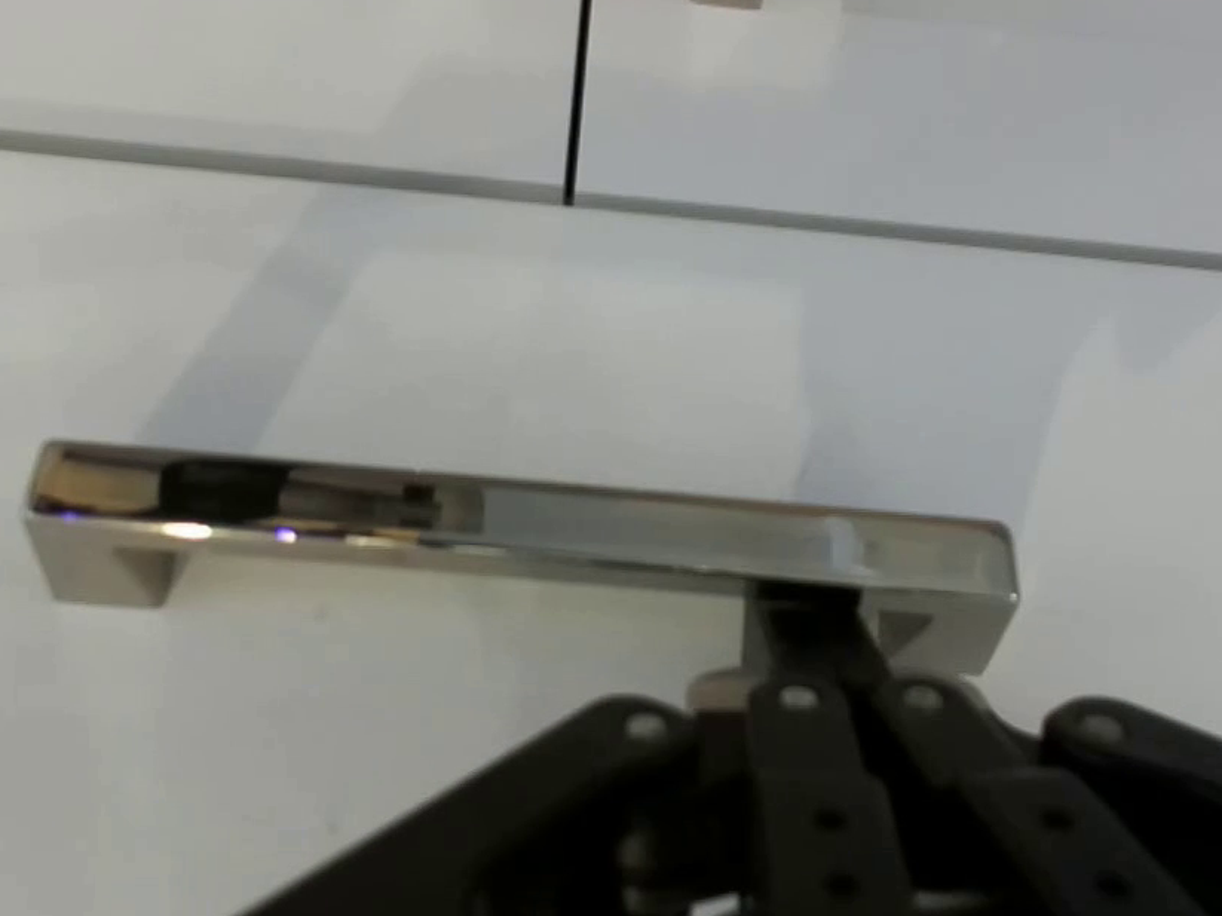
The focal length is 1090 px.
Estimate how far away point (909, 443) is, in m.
0.201
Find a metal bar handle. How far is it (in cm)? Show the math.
Position in the image: (559, 526)
Edge pixels: (25, 518), (1018, 596)
Size in the image = sqrt((1018 - 25)^2 + (596 - 518)^2) = 996 px
Real size: about 14.1 cm
Depth = focal length * real size / size in the image = 1090 * 14.1 / 996 = 15.4 cm
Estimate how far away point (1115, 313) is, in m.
0.218
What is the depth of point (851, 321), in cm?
21.1
